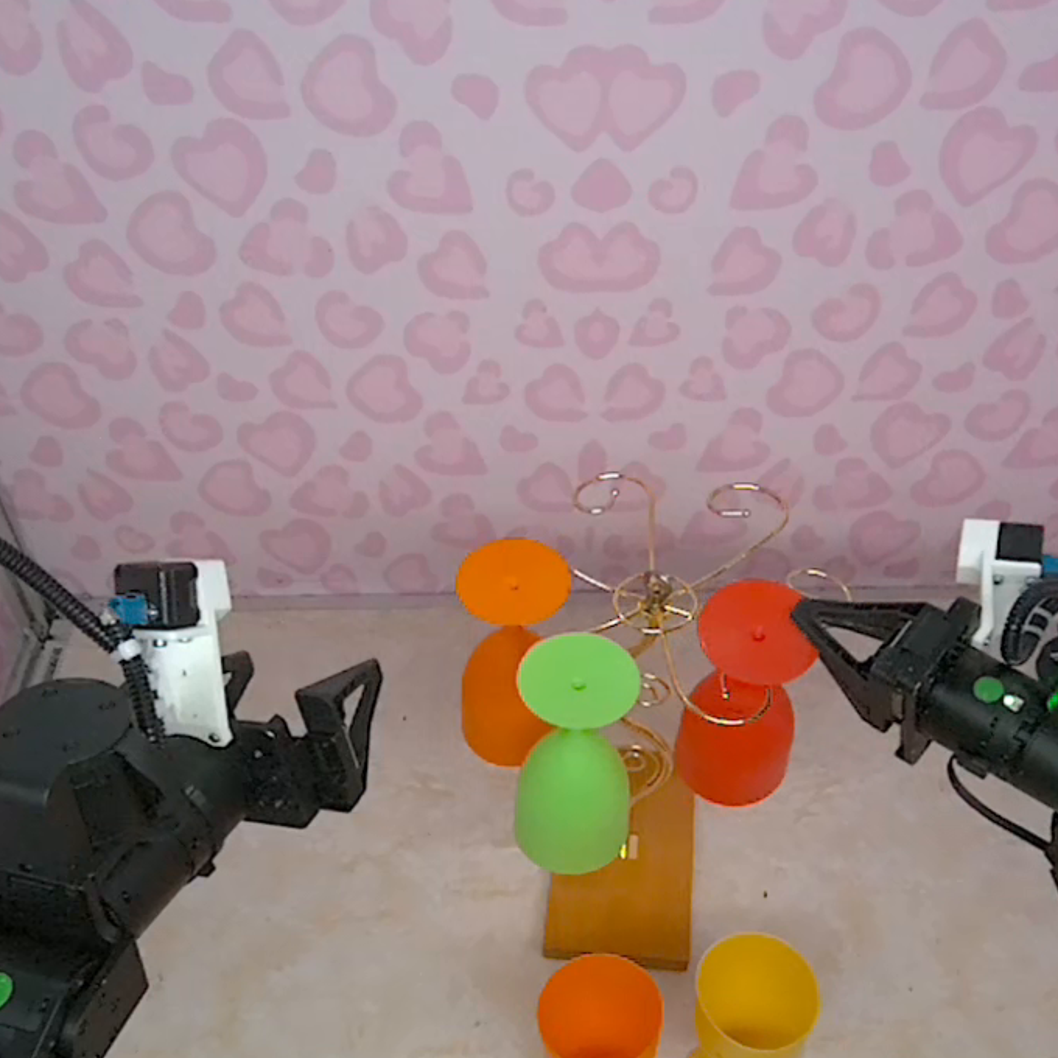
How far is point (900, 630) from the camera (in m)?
0.673
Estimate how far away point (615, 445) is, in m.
1.122
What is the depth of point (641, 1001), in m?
0.775
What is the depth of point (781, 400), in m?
1.086
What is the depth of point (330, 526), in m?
1.198
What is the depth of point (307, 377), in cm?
105.9
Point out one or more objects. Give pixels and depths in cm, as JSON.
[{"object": "yellow wine glass", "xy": [755, 1005], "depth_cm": 83.5}]
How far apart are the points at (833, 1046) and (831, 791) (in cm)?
24.9
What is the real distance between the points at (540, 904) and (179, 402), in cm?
56.8
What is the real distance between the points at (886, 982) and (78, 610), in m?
0.712
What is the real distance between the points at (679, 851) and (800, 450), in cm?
41.3
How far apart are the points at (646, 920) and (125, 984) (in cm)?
56.2
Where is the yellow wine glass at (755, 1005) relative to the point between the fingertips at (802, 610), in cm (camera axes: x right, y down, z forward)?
-0.5, 27.4, 12.5
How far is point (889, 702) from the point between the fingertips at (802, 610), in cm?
9.3
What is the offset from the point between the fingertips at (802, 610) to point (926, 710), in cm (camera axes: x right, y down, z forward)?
5.4, 6.0, -6.4
